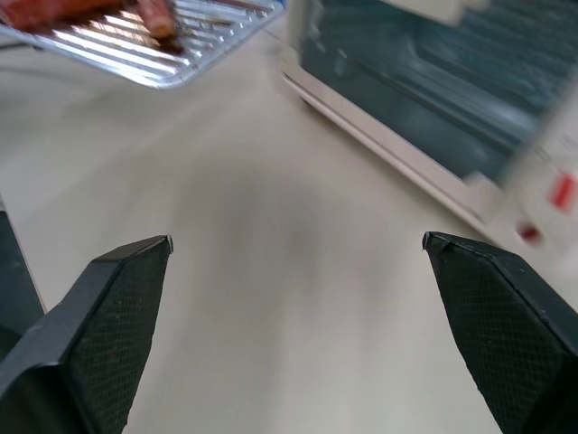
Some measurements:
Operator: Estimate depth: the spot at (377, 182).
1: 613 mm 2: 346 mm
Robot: 2
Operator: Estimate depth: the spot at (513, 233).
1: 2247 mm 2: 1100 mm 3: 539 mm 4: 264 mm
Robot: 4
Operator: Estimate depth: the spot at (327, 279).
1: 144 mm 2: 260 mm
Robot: 2
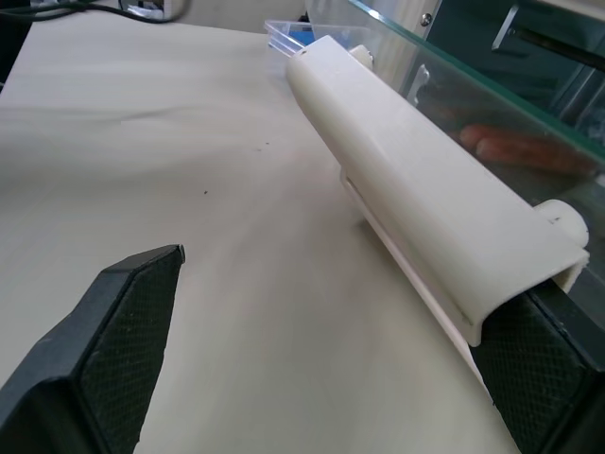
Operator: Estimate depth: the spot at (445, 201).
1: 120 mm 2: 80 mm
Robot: 2
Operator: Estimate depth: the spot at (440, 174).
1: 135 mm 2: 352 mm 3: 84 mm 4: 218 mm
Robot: 3
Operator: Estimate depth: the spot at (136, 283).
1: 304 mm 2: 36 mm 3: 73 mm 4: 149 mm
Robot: 3
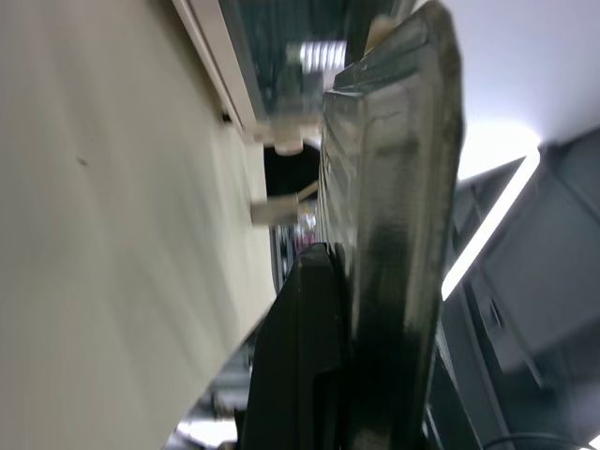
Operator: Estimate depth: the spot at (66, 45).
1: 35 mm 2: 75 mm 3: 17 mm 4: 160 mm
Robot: 4
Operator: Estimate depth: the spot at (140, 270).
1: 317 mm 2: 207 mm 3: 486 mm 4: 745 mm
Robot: 2
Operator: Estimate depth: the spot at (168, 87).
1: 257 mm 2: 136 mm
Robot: 1
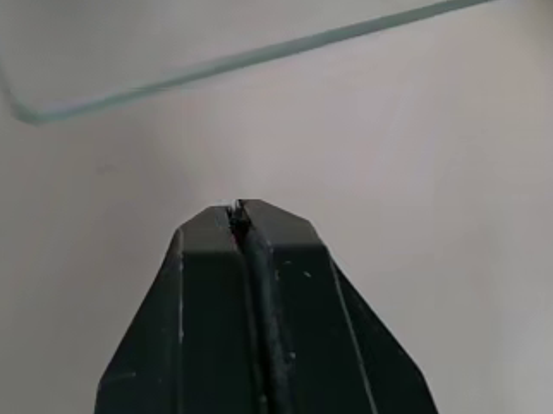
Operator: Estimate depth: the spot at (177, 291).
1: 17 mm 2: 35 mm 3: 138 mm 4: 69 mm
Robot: 4
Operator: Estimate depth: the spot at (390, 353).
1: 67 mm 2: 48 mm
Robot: 1
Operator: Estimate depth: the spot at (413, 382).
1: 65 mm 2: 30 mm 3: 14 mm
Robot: 1
